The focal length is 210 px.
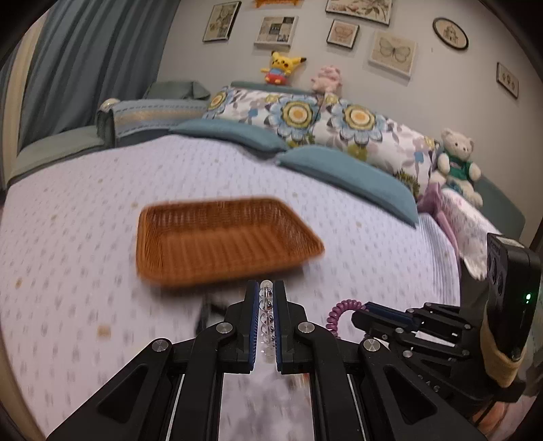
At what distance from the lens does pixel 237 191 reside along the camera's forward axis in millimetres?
640

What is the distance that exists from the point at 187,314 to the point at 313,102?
1138mm

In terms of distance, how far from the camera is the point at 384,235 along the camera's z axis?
576 mm

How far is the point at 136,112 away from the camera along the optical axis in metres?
0.81

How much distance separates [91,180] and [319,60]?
1.40 m

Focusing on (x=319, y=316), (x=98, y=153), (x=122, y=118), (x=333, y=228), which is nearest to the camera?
(x=319, y=316)

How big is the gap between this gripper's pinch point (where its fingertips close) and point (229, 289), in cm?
19.4

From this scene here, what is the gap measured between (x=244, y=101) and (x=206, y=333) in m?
1.26

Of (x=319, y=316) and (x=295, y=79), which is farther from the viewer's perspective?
(x=295, y=79)

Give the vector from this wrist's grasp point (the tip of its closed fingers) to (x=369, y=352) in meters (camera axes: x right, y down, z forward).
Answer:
(0.038, 0.010, -0.068)

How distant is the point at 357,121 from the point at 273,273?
895mm

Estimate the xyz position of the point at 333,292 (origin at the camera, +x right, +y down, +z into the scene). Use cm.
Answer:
(11.4, 10.4, 34.0)

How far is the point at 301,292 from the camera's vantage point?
0.33m

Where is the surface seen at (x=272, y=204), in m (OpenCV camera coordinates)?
(0.011, -0.058, 0.446)

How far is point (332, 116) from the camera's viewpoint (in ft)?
2.98

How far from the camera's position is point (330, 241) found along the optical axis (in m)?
0.48

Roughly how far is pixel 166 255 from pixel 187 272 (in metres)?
0.11

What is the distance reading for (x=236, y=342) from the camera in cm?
7.6

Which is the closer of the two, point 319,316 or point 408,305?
point 319,316

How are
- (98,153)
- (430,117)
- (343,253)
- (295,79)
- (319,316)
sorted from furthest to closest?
(295,79), (430,117), (98,153), (343,253), (319,316)

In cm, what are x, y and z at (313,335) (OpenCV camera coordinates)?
(1.8, 4.1, 7.5)

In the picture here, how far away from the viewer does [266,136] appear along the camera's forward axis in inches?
33.55

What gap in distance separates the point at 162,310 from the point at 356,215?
609mm

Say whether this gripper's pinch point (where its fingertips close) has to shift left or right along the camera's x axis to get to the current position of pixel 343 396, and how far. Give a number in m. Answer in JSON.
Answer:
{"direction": "right", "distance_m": 0.023}

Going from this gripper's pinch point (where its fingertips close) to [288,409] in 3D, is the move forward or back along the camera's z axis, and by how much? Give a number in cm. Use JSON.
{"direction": "forward", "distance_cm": 3.6}

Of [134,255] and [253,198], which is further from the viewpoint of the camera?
[253,198]

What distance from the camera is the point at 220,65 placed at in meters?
1.29
